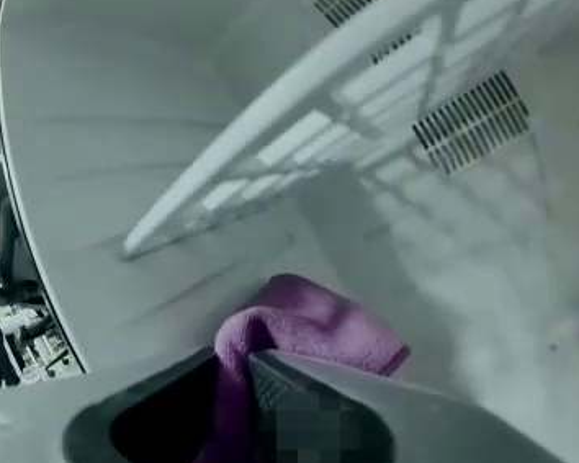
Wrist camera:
The z-distance from the camera to the fridge at pixel column 198, row 18 is 0.19 m.
Ranking point column 134, row 67 and point column 367, row 244 by depth, the farther comes out as point column 367, row 244.
The fridge at pixel column 198, row 18 and point column 367, row 244 are 0.27 m apart.
The distance from the camera to point column 390, row 265 is 0.23 m.
